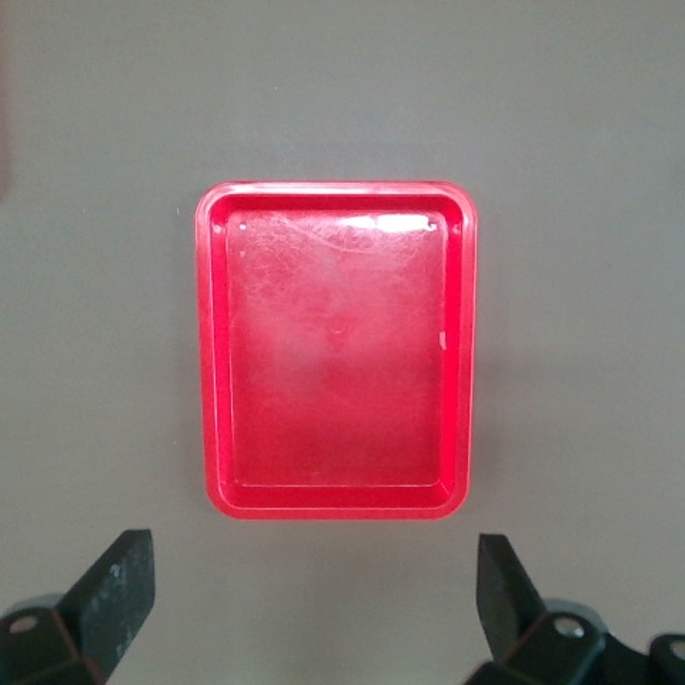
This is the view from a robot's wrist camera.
<question>Would you say the tray @ (336, 286) is less than 200 mm from the gripper's fingertips? Write 1 for yes and 0 for no.</question>
<answer>0</answer>
